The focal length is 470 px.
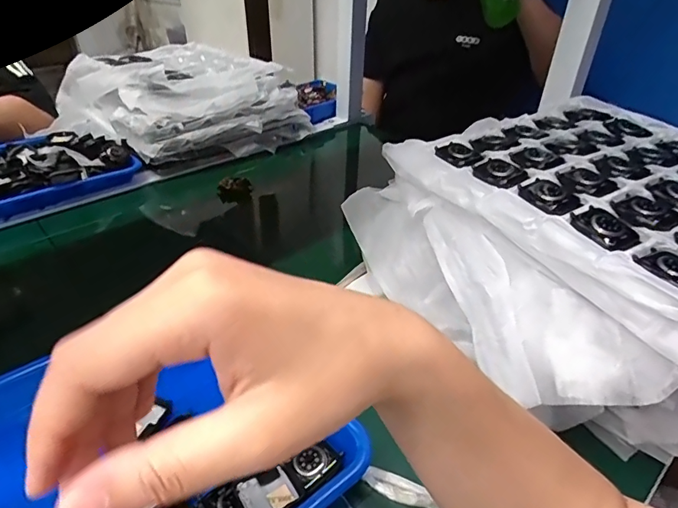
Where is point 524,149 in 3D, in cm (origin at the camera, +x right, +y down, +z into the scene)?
(18.5, -10.4, 46.7)

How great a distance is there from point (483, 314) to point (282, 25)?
5.011ft

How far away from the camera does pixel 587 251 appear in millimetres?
343

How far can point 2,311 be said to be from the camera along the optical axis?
99.7 centimetres

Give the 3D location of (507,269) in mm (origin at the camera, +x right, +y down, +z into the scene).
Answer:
(144, 13, 402)

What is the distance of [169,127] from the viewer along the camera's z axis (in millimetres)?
751

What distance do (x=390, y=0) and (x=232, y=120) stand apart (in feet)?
2.149

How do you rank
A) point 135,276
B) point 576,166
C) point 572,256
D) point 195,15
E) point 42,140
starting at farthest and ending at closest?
point 195,15, point 135,276, point 42,140, point 576,166, point 572,256

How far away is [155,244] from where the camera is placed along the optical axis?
1052 mm

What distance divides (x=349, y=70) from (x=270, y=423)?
0.878m

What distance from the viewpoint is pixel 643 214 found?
36.4cm

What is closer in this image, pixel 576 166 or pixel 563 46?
pixel 576 166

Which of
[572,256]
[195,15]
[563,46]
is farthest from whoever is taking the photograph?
[195,15]

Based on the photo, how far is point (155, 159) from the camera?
2.440 ft

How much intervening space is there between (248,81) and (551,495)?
2.645 ft

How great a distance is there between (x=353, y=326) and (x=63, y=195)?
0.676 metres

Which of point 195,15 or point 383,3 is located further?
point 195,15

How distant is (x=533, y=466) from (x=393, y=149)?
35.9 cm

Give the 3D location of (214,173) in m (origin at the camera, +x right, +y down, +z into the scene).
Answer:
(-0.217, -0.140, 0.818)

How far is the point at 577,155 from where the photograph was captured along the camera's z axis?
1.429 feet

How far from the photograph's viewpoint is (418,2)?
1127mm

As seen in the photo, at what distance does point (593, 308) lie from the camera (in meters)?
0.345

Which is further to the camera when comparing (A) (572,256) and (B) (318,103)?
(B) (318,103)
